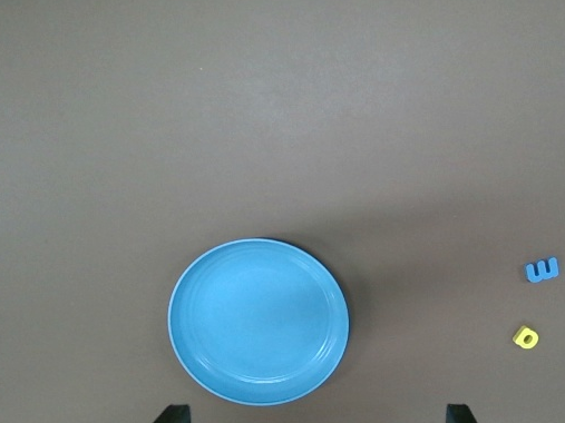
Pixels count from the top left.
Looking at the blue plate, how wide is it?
approx. 0.197m
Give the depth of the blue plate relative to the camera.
approx. 0.494m
